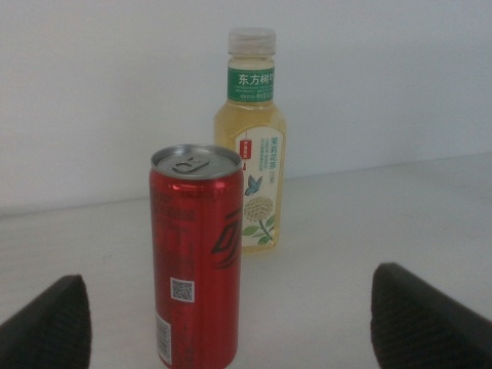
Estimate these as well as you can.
The sideways correction needed to align the end effector with the red can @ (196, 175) is 0.016 m to the left.
The side-to-side move that centers the gripper on the bottle is 0.023 m to the right.
For the fingertips to be even with the bottle, the arm must advance 0.289 m.
